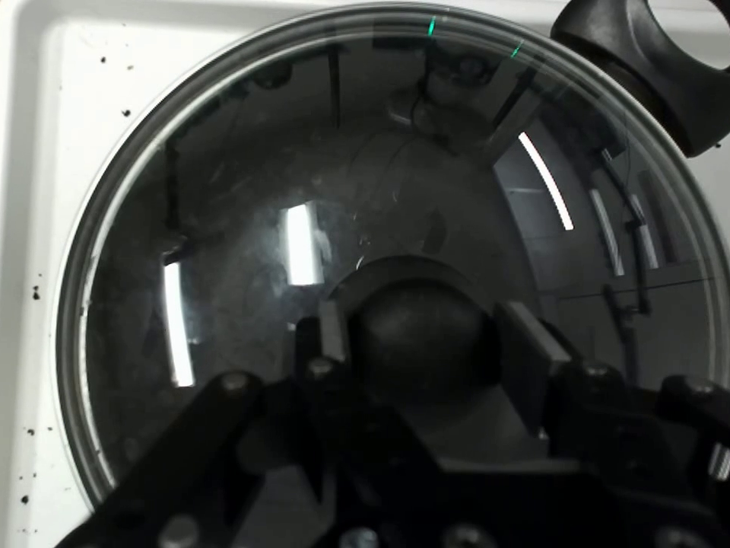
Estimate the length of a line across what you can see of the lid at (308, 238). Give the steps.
True size ≈ 23.9 cm
Endpoints: (64, 281), (688, 172)
Apparent size = √((688 − 64)² + (281 − 172)²) = 633 px
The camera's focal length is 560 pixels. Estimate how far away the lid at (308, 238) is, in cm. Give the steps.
Depth = focal length × true size / apparent size = 560 × 23.9 / 633 = 21.1 cm
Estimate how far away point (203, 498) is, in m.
0.090
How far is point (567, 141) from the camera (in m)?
0.220
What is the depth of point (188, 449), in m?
0.097
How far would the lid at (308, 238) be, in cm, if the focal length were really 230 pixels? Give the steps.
Depth = focal length × true size / apparent size = 230 × 23.9 / 633 = 8.7 cm
